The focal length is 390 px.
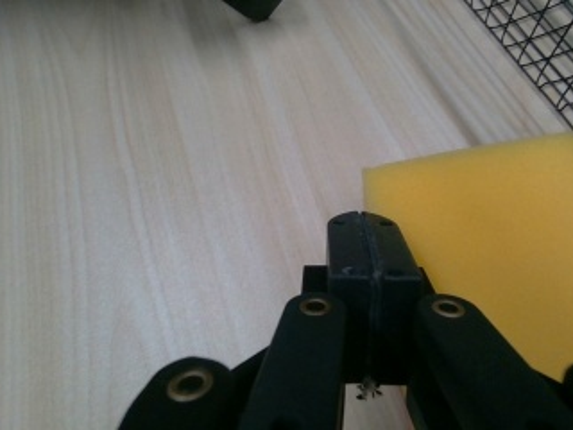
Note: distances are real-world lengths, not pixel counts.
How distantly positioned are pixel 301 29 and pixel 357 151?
7.6 cm

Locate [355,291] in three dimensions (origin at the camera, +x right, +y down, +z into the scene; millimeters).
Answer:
(13, 15, 74)

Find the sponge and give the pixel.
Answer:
(521,242)

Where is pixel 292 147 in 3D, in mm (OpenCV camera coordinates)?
(3, -28, 160)

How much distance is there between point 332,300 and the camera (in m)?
0.07

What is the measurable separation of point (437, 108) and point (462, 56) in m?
0.03

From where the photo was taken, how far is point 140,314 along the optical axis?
5.61 inches

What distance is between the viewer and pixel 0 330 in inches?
5.88

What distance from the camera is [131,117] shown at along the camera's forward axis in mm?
182

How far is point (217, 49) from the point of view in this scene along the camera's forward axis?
0.629 ft

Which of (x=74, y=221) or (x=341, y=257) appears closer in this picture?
(x=341, y=257)

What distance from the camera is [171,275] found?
14.7 centimetres

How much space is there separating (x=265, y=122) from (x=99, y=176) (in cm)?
7.4

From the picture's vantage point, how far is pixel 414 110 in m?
0.16

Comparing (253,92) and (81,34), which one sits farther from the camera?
(81,34)

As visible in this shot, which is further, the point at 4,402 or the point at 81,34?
the point at 81,34

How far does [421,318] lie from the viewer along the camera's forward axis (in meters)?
0.07
